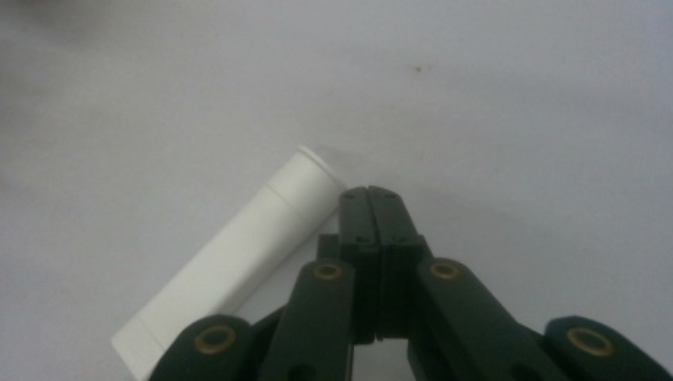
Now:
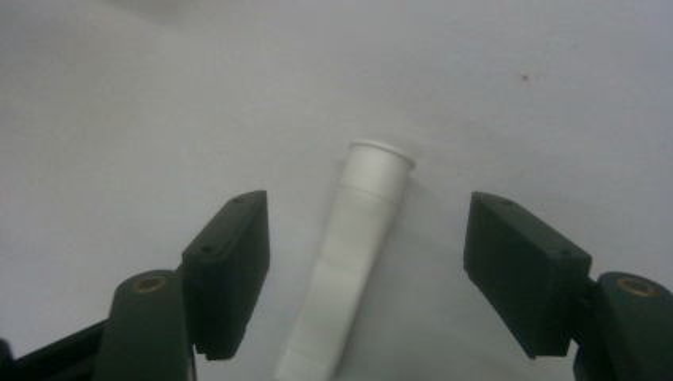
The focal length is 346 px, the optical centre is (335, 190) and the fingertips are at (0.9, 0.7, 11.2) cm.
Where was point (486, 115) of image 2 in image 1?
[384, 106]
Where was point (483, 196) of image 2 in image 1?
[374, 189]
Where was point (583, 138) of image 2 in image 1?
[477, 119]
